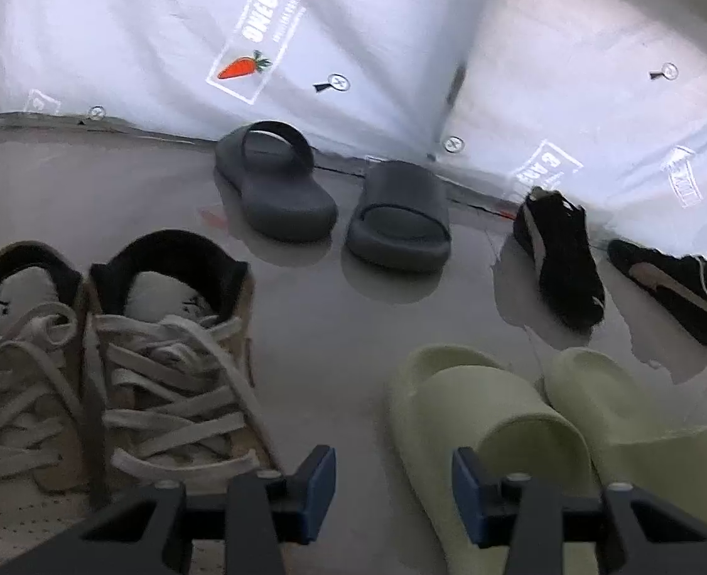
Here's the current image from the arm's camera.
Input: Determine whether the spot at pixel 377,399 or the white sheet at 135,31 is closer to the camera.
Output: The spot at pixel 377,399
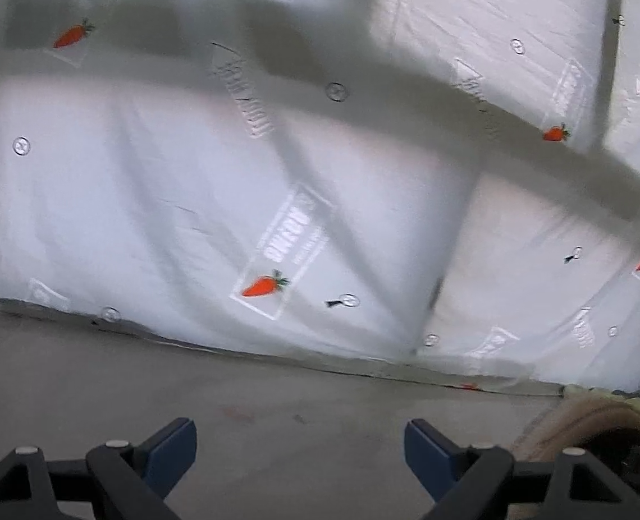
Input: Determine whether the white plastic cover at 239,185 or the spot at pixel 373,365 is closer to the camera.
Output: The white plastic cover at 239,185
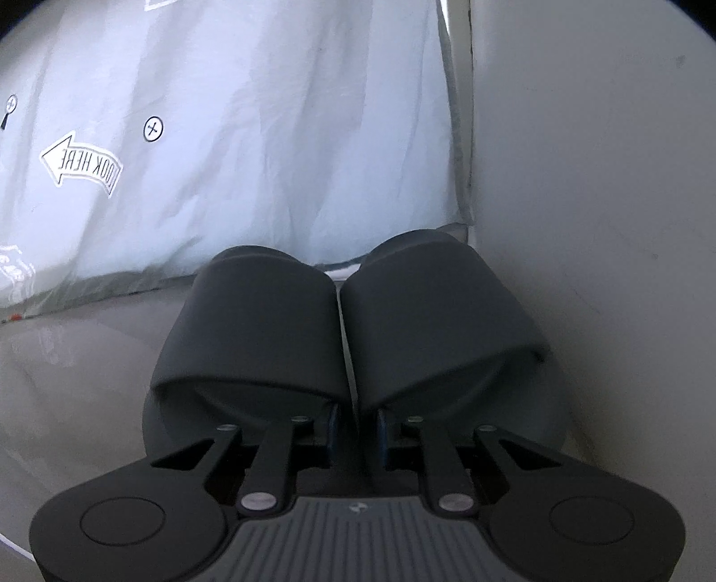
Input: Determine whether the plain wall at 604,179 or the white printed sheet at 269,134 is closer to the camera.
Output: The plain wall
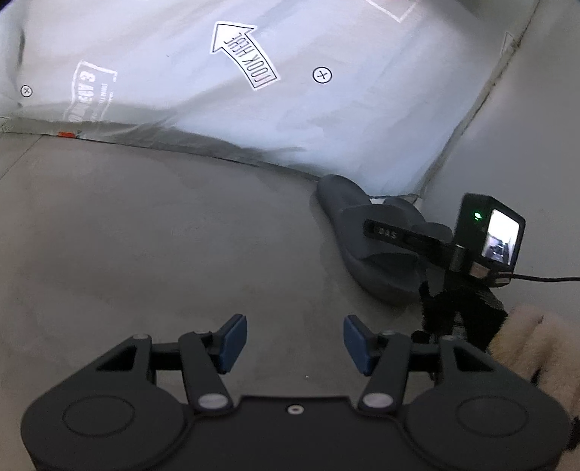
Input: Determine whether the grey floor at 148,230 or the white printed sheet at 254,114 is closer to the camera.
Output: The grey floor
